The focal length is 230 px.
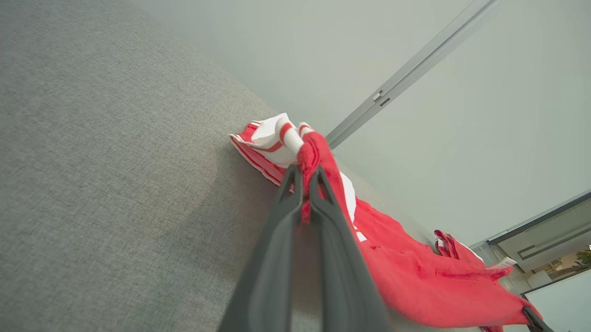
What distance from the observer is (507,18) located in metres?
0.57

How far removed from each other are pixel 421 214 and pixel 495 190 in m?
0.30

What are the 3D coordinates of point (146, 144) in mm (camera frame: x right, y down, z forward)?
(-123, -12, 182)

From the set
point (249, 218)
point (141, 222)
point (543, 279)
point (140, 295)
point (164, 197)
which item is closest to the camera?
point (140, 295)

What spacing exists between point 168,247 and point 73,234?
2.04 inches

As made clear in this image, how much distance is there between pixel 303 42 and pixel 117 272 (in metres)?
0.62

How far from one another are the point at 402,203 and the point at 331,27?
0.74 metres

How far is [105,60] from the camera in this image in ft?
0.68

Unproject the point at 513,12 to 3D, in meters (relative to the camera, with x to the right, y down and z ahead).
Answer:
(0.571, -0.384, 0.560)

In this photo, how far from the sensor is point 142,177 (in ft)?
0.54

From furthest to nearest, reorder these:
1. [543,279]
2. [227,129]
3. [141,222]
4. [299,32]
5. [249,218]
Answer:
[543,279]
[299,32]
[227,129]
[249,218]
[141,222]

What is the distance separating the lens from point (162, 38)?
30.2cm

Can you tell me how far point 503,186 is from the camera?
2.907ft

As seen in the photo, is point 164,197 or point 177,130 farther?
point 177,130

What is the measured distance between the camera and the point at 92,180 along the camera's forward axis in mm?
142

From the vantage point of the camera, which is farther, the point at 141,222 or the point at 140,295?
the point at 141,222

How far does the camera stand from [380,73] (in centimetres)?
64.5

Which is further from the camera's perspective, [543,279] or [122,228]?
[543,279]

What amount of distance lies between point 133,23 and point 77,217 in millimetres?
273

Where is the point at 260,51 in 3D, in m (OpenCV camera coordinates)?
(-0.099, -0.293, 0.618)

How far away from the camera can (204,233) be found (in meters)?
0.17

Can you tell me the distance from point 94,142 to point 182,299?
12.4 cm

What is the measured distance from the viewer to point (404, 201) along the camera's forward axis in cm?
94.8
